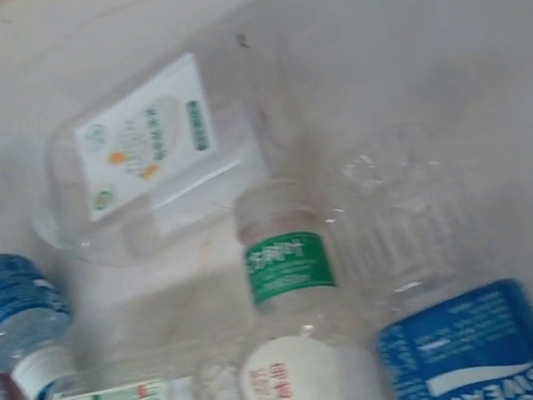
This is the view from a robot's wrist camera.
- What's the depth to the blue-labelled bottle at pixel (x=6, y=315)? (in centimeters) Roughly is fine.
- ~28 centimeters
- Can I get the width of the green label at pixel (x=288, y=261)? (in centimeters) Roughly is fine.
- ~4 centimeters
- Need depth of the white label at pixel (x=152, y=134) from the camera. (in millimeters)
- ~251 millimeters
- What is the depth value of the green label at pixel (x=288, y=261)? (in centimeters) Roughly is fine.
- ~22 centimeters
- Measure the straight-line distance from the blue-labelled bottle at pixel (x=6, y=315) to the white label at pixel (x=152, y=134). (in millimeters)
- ~141 millimeters
